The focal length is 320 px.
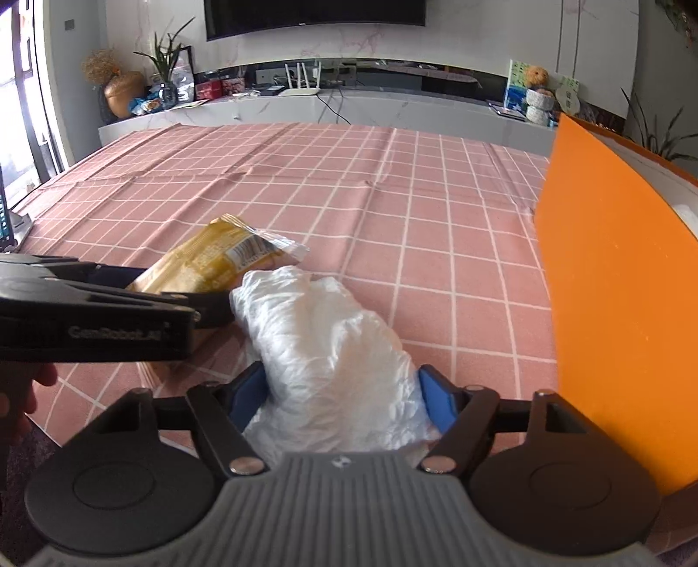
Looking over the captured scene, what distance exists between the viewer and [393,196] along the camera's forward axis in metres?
0.313

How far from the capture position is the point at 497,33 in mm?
1069

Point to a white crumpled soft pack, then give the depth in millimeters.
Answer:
(332, 345), 126 millimeters

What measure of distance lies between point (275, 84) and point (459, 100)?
1.010 meters

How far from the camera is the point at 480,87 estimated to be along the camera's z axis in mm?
1309

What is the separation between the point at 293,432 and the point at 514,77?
1.777 metres

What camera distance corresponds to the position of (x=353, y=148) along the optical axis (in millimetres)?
428

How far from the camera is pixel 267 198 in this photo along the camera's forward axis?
314mm

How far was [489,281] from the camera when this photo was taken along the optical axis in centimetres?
21.8

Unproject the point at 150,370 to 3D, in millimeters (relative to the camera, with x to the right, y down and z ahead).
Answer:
(-114, 45, 164)

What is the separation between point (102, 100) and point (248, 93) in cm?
125.5

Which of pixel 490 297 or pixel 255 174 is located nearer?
pixel 490 297

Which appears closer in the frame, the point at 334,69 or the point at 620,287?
the point at 620,287

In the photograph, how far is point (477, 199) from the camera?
30.9cm

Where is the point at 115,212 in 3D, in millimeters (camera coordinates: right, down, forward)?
(-282, -101, 321)

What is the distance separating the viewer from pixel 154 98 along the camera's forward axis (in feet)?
5.215

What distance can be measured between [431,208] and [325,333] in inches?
8.31

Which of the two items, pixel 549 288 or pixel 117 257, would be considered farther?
pixel 117 257
